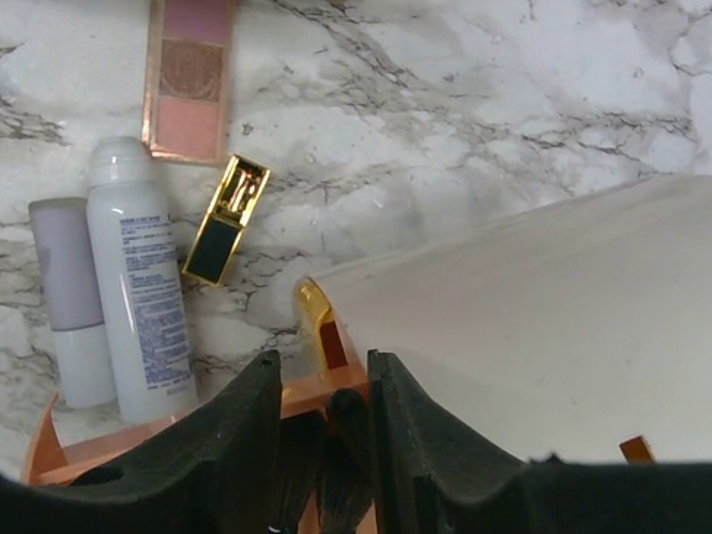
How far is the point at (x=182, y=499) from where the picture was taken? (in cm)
Depth: 6.4 cm.
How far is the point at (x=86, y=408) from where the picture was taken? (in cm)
Depth: 34.4 cm.
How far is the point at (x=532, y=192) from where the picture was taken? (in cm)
Depth: 38.5 cm.
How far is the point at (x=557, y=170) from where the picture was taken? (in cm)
Depth: 38.7 cm.
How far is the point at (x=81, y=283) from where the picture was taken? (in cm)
Depth: 31.2 cm.
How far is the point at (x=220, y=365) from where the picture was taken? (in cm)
Depth: 35.6 cm.
